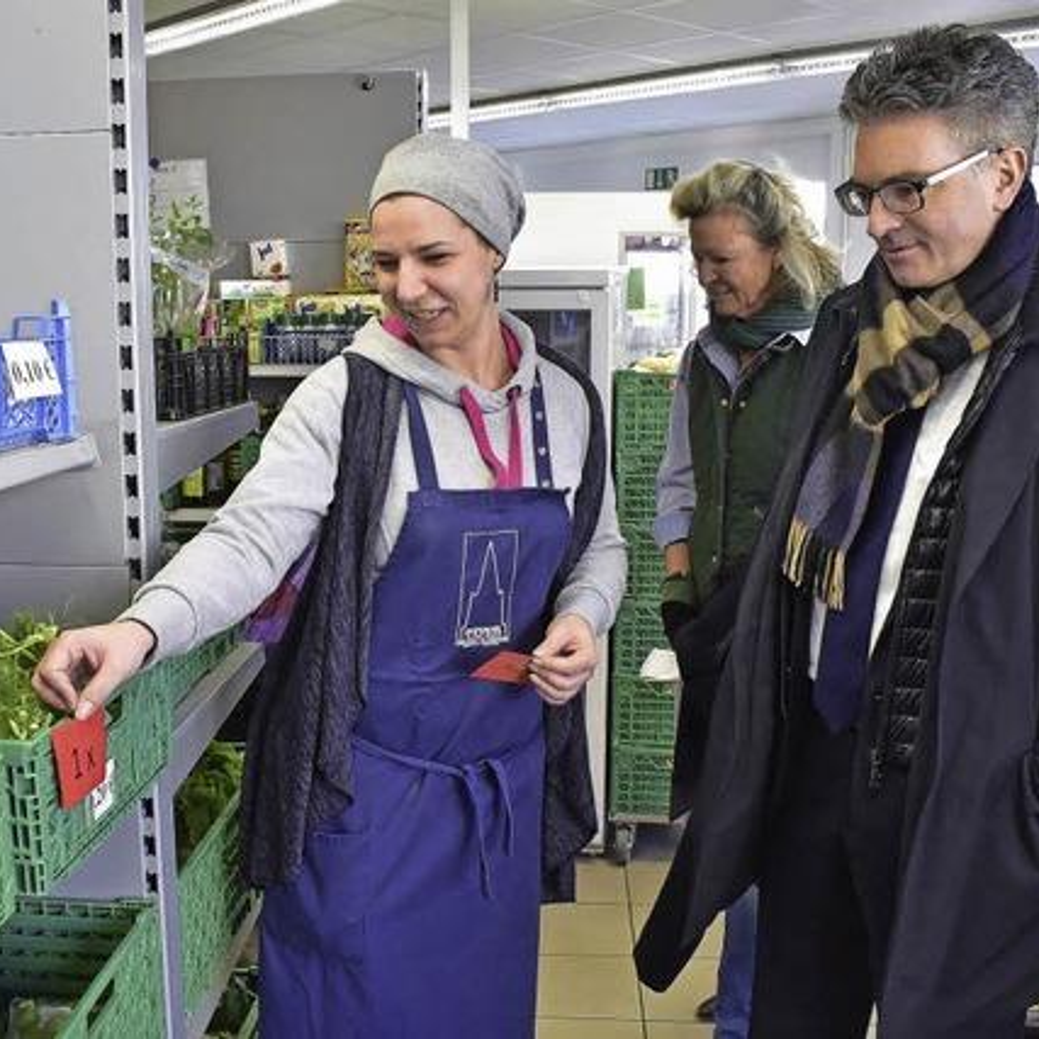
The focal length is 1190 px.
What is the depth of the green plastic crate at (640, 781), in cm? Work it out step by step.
Opposite edges: (639, 747), (639, 824)
Physical span ~ 25.9 cm
Span in the image = 824 - 747 = 77 px
Depth = focal length * physical span / span in the image = 1190 * 25.9 / 77 = 400.3 cm
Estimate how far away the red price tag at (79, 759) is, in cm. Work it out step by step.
Opposite edges: (71, 718), (74, 807)
Physical span ~ 9.3 cm
Span in the image = sqrt((74 - 71)**2 + (807 - 718)**2) = 89 px
Depth = focal length * physical span / span in the image = 1190 * 9.3 / 89 = 124.3 cm
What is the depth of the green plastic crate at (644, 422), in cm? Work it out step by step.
Opposite edges: (646, 371), (637, 473)
Physical span ~ 32.4 cm
Span in the image = sqrt((646 - 637)**2 + (473 - 371)**2) = 102 px
Depth = focal length * physical span / span in the image = 1190 * 32.4 / 102 = 378.0 cm
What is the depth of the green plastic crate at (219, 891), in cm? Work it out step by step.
Opposite edges: (235, 796), (191, 1013)
Physical span ~ 35.8 cm
Span in the image = sqrt((235 - 191)**2 + (1013 - 796)**2) = 221 px
Depth = focal length * physical span / span in the image = 1190 * 35.8 / 221 = 192.8 cm
